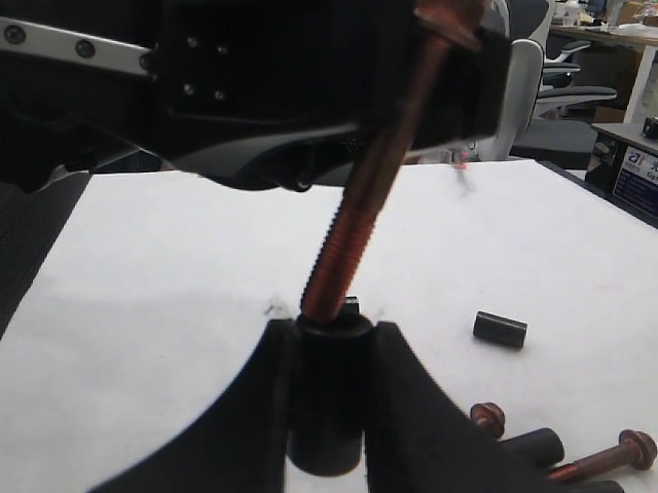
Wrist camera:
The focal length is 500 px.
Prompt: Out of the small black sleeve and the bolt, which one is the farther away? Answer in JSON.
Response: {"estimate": "small black sleeve"}

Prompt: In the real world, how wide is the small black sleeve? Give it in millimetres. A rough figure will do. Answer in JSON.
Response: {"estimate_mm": 19}

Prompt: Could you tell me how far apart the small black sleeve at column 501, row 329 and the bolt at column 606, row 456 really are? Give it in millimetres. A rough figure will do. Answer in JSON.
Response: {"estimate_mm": 102}

